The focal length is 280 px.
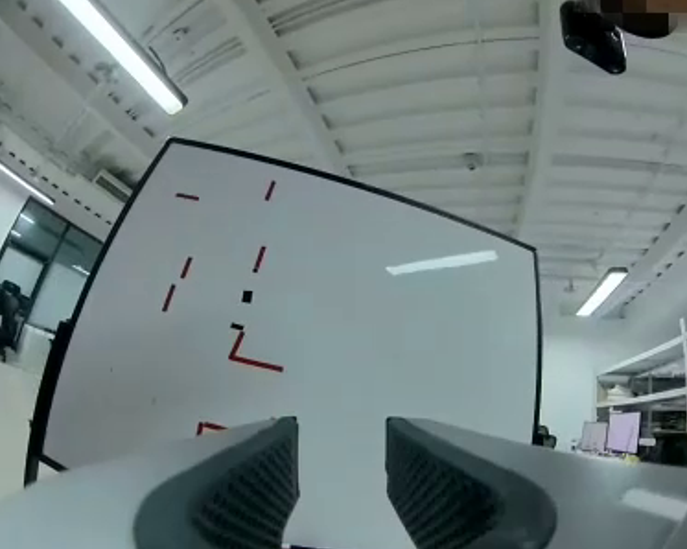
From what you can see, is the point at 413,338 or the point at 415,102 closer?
the point at 413,338

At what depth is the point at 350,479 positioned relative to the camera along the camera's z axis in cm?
48.8

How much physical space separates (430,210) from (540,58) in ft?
4.450

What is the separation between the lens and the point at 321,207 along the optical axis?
2.313 ft

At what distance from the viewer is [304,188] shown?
71.6 cm

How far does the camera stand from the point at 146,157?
2.378 meters

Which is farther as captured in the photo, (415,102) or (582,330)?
(582,330)

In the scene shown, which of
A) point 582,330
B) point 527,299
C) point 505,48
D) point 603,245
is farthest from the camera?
point 582,330

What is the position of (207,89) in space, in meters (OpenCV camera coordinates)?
(-1.040, -1.431, 1.807)

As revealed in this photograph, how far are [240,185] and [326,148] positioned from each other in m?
1.550

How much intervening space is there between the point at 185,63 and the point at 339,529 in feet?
8.569

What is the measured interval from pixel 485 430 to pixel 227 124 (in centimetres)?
265.2

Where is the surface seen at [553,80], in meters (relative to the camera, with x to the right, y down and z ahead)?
(1.114, -1.055, 1.112)

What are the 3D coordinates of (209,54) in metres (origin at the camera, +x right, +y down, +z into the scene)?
(-0.913, -1.515, 1.524)

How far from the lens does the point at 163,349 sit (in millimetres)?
512

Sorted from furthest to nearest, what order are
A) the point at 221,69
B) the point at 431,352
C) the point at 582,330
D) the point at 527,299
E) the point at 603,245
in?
the point at 582,330 → the point at 603,245 → the point at 221,69 → the point at 527,299 → the point at 431,352

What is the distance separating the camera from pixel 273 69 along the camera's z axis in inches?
56.69

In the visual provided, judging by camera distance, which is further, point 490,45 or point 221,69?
point 221,69

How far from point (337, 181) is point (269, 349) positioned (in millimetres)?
474

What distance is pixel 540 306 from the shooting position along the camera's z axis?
0.745 meters

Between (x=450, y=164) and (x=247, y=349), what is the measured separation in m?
2.137

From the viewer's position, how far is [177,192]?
643 mm

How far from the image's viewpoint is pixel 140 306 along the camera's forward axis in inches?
20.91
